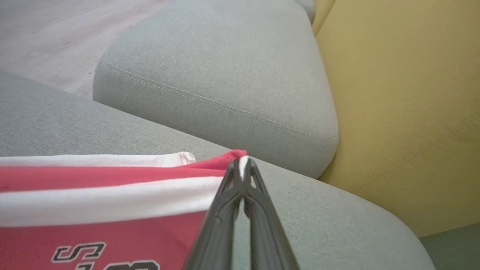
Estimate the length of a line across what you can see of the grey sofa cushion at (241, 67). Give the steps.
Physical size ≈ 53.2 cm
Opposite edges: (133, 29), (331, 99)
Apparent size = √((331 - 133)² + (99 - 29)²) = 210 px
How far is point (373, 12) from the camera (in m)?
0.524
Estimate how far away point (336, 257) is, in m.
0.206
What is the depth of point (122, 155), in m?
0.195
